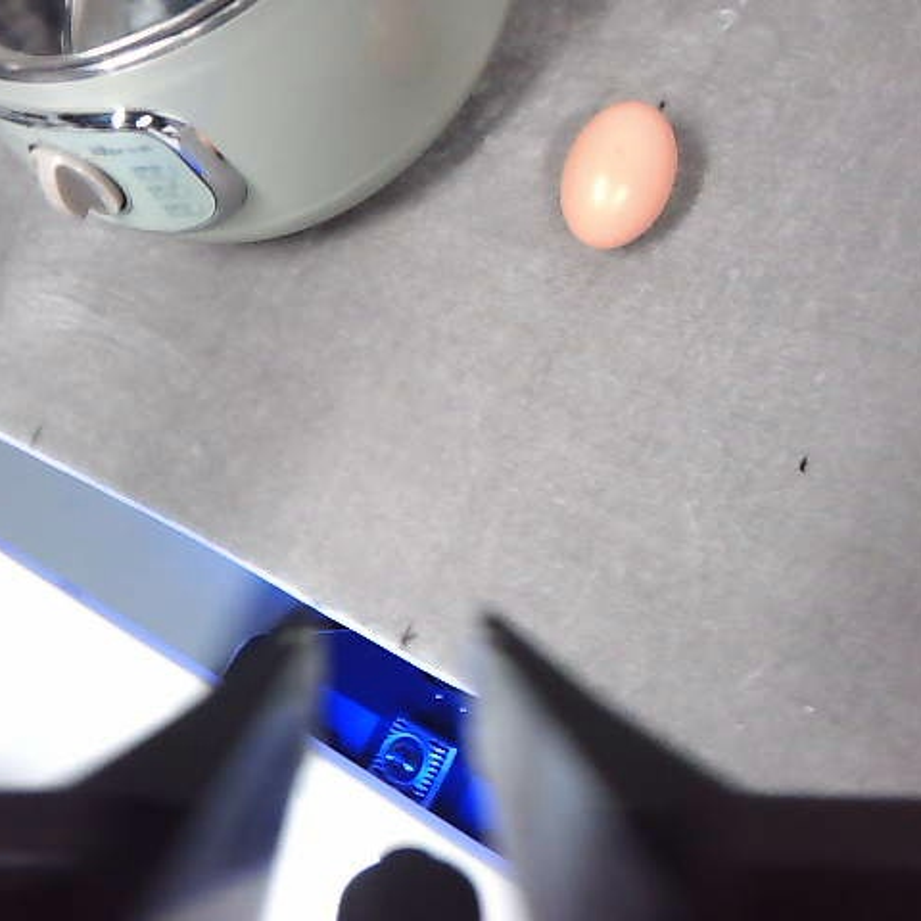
Q1. How far do I shift left or right to line up with the egg at (620, 164)?
A1. 87mm right

Q2. Would the gripper have to move left or right to meet the knob at (75, 187)?
A2. Left

Q3. In the image seen by the wrist camera, must the arm shift upward or downward to aim at the knob at (75, 187)?
A3. Up

